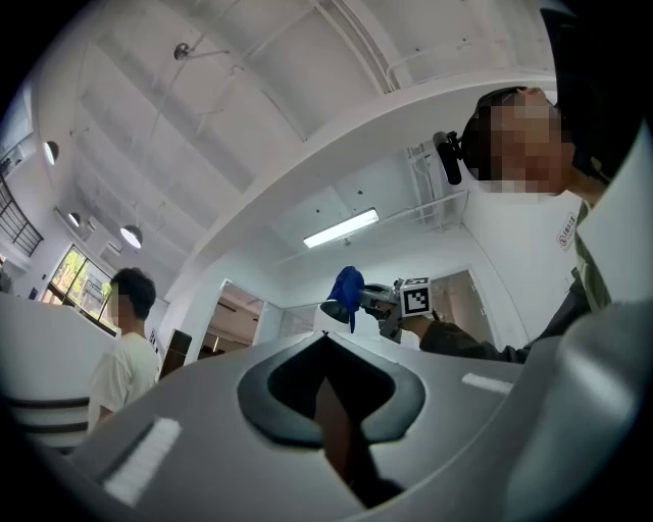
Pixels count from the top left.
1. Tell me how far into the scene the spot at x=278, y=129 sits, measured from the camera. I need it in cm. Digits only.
160.6
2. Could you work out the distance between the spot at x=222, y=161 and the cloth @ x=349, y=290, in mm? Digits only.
2758
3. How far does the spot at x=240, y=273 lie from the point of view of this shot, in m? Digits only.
2.735
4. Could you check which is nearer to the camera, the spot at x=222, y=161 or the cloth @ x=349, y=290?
cloth @ x=349, y=290
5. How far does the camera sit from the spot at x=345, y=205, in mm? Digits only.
2771
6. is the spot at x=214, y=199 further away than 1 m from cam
yes
